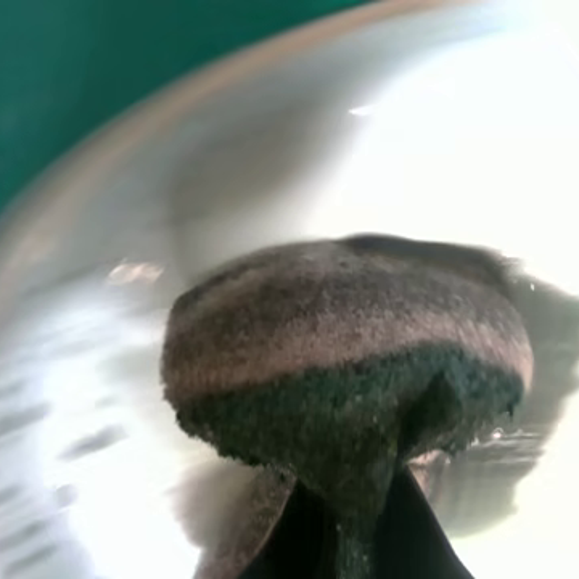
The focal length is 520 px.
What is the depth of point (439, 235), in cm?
8.4
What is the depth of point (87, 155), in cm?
7.4
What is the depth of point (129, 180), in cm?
7.7
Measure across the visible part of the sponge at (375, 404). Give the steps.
True size: about 6.3 cm
Edges: (184, 429), (527, 386)
Apparent size = sqrt((527 - 184)^2 + (429 - 386)^2) = 346 px
